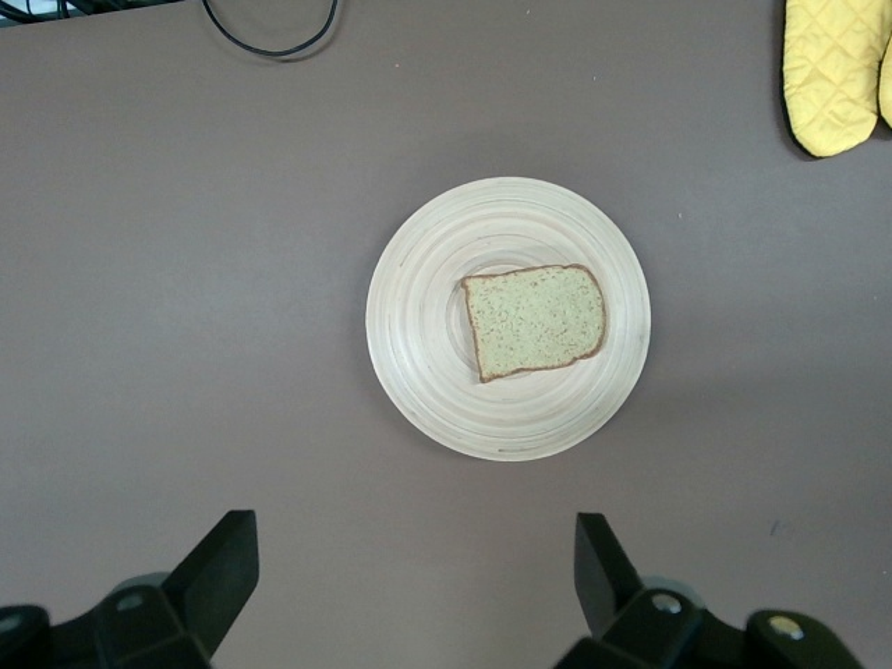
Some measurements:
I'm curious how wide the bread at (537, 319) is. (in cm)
14.2 cm
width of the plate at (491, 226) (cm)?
30.3 cm
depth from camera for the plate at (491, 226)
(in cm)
58.7 cm
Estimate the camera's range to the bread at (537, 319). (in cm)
58.1 cm
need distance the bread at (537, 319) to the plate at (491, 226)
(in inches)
4.4 in
